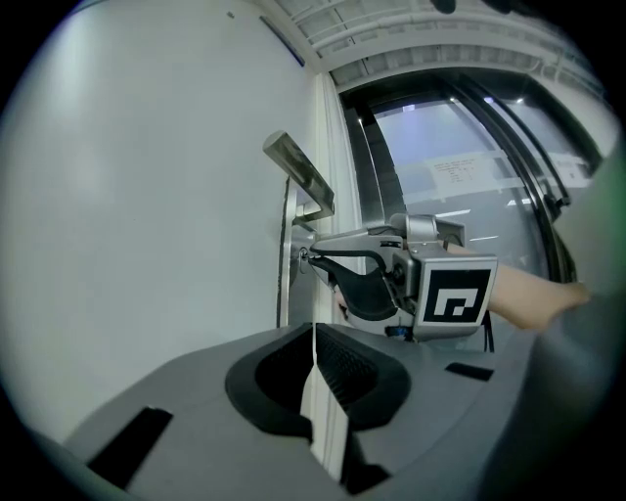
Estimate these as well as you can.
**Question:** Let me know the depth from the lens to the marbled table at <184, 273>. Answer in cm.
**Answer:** I don't see the marbled table anywhere in the frame.

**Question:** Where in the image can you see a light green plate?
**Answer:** The camera can't see the light green plate from here.

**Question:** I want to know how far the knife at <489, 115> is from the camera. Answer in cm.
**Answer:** No knife in view, so I can't say.

